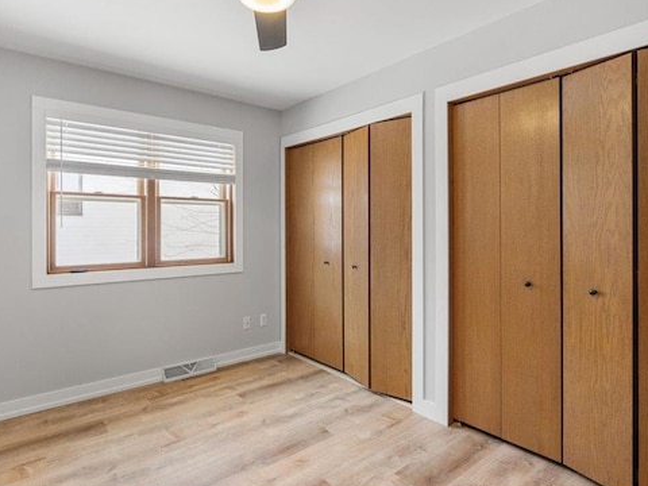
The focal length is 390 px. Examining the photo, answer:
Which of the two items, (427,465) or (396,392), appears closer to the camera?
(427,465)

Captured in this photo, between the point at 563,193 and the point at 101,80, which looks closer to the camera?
the point at 563,193

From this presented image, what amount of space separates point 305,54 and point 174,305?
2.32 metres

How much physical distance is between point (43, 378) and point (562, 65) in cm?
383

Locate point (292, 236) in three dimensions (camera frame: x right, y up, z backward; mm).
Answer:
(-340, 70, -4049)

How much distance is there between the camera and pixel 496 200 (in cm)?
246

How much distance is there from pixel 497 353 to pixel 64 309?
118 inches

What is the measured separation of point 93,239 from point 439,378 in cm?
276

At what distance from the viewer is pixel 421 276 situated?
9.21 feet

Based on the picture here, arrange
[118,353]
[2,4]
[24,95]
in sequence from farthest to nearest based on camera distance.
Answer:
1. [118,353]
2. [24,95]
3. [2,4]

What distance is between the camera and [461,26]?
7.98 ft

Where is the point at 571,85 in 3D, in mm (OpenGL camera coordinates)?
(1291, 830, -2122)

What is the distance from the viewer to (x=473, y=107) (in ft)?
8.31

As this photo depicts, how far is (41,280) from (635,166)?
360cm

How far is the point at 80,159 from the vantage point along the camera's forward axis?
2835 millimetres

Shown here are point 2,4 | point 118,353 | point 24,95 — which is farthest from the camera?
point 118,353

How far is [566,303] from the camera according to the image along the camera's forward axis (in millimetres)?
2200

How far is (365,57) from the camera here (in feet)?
9.32

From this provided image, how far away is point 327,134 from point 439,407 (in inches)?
91.8

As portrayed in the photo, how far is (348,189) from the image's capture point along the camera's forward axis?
337 centimetres

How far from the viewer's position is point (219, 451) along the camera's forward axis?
2304 millimetres

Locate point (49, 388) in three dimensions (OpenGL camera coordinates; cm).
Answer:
(-200, -105, -275)

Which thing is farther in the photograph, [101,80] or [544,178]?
[101,80]
